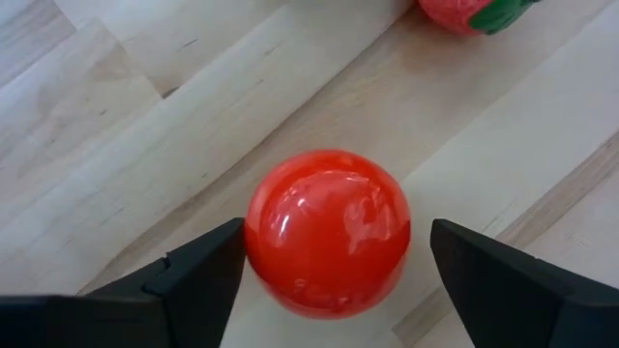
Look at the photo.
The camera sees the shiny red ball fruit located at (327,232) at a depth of 8.5 centimetres.
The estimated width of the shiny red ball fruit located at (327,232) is 4.9 centimetres.
